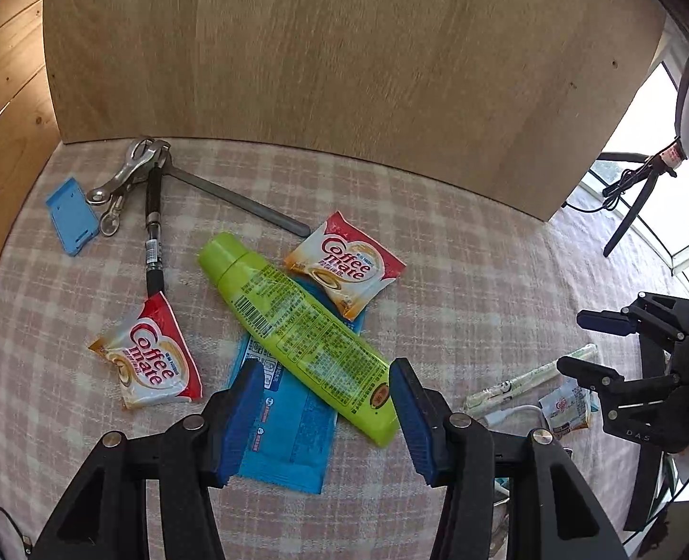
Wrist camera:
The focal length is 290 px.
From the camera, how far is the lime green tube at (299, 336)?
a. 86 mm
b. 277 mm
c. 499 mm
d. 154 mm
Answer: d.
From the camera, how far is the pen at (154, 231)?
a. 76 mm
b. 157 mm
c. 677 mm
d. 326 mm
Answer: b.
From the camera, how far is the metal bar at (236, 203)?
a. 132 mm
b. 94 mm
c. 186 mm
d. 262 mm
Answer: c.
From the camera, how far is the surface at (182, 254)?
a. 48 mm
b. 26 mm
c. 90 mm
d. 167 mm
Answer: d.
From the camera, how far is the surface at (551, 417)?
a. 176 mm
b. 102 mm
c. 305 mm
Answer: a.
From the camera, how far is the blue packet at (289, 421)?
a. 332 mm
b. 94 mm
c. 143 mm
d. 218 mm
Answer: c.
